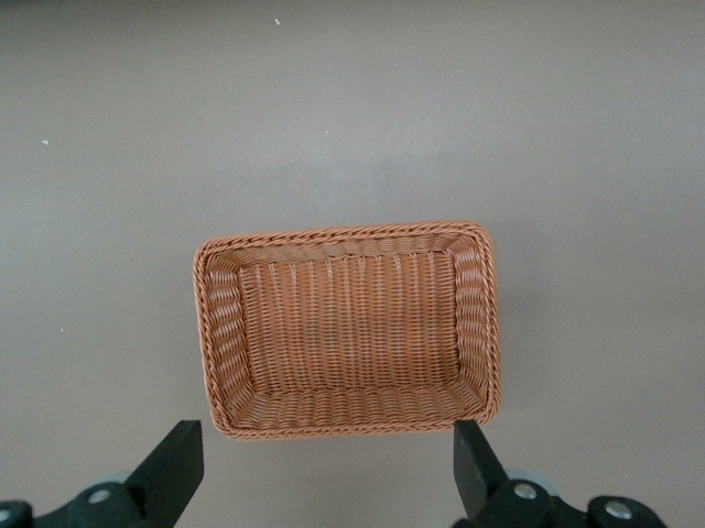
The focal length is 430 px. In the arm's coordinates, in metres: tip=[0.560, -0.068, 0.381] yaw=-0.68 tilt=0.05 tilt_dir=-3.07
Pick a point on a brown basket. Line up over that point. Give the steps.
Brown basket: at (344, 330)
Going straight down, the gripper lands at: (359, 280)
Offset right in the image: about -0.020 m
Offset up in the image: about -0.064 m
Image right, in the arm's axes = (cos(yaw), sin(yaw)) = (cos(-0.68), sin(-0.68)) = (0.778, -0.629)
Image up, in the arm's axes = (-sin(yaw), cos(yaw)) = (0.629, 0.778)
Move = offset right * image right + offset up * image up = -0.020 * (0.778, -0.629) + (-0.064) * (0.629, 0.778) = (-0.056, -0.037) m
New position = tip + move = (0.560, -0.068) + (-0.056, -0.037) = (0.504, -0.105) m
Length of the move = sqrt((-0.056)^2 + (-0.037)^2) = 0.067 m
Lined up already (within 0.02 m)? 0.067 >= 0.02, so no
